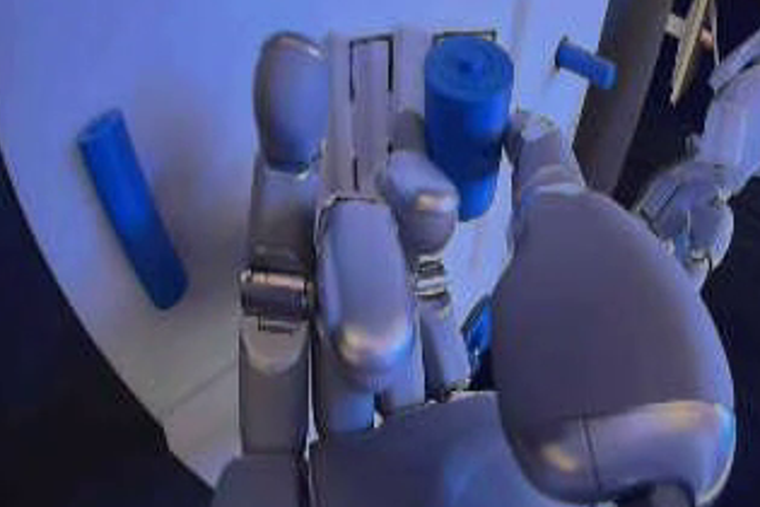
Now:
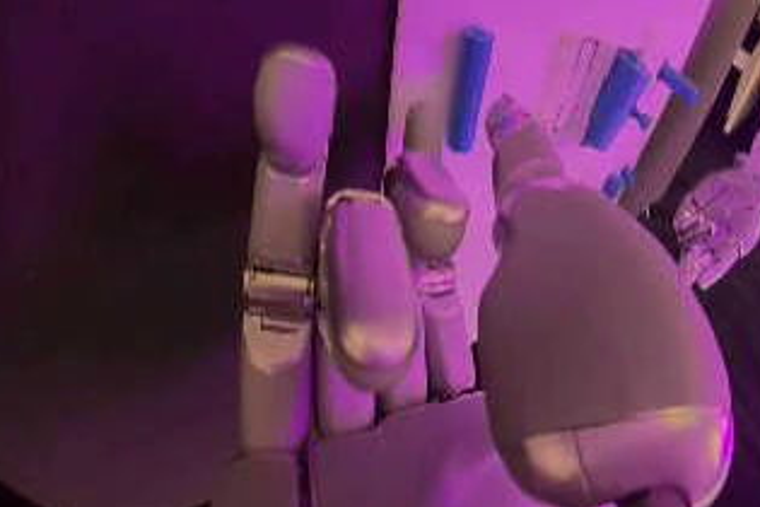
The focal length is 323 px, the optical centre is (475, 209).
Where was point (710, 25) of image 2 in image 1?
out of view
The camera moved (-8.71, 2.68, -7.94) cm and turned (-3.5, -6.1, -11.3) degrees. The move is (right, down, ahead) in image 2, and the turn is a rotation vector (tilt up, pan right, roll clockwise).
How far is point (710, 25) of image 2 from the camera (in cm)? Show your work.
In image 1: out of view, so can't triangulate
Depth ~ 36.4 cm
